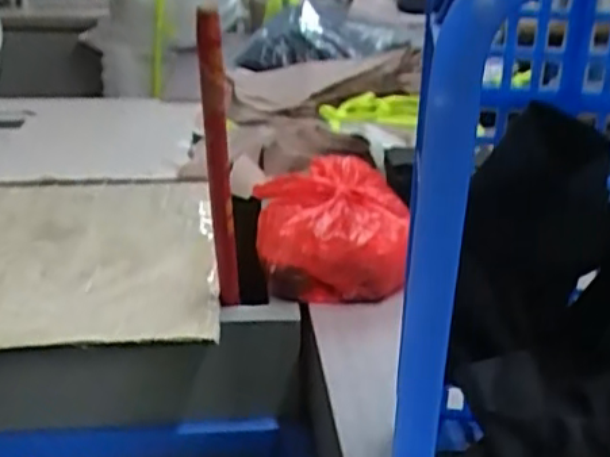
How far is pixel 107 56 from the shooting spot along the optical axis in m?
2.01

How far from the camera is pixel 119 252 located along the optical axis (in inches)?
36.49

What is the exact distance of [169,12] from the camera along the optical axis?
6.596 ft

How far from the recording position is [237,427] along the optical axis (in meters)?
0.86

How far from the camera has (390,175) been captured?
3.409 ft

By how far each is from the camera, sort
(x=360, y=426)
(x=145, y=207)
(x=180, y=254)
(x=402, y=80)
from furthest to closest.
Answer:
1. (x=402, y=80)
2. (x=145, y=207)
3. (x=180, y=254)
4. (x=360, y=426)

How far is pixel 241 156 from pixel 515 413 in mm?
784

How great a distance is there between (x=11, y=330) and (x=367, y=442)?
362 mm

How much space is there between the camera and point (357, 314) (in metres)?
0.83

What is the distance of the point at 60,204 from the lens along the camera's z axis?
1.07m

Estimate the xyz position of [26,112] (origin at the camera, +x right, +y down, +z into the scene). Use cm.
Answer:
(-53.3, -22.1, 146.2)

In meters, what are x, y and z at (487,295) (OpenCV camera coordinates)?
(0.132, 0.048, 0.542)

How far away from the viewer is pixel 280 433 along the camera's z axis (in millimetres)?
858

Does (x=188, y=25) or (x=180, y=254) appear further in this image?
(x=188, y=25)

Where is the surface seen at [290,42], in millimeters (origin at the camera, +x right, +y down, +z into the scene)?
(-35, -438, 1783)

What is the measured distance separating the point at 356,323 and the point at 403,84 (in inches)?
27.03

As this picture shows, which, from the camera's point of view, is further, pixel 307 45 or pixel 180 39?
pixel 180 39

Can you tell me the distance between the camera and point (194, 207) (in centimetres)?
106.1

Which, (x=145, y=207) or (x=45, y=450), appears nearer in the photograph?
(x=45, y=450)

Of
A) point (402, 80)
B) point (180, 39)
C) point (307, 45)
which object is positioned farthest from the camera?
point (180, 39)

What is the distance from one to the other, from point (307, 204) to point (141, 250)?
0.698ft

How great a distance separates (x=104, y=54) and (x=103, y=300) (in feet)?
4.39

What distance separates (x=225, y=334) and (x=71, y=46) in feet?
4.70
